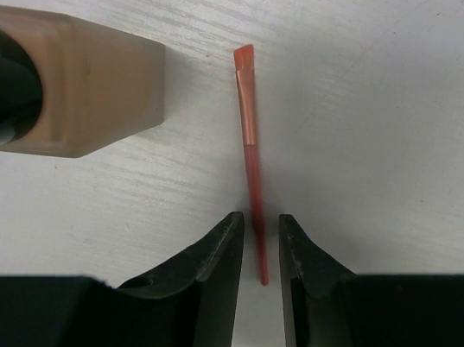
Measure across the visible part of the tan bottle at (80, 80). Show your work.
Physical size ≈ 3.1 cm
Edges: (79, 156), (82, 20)
Size in the image = √((82 − 79)² + (156 − 20)²) = 136 px
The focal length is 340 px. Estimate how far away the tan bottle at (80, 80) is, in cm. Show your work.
Depth = focal length × physical size / size in the image = 340 × 3.1 / 136 = 7.8 cm
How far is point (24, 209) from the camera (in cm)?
14.7
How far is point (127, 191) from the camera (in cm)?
14.5
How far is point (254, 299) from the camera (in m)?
0.161
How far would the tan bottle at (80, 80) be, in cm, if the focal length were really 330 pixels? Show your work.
Depth = focal length × physical size / size in the image = 330 × 3.1 / 136 = 7.5 cm
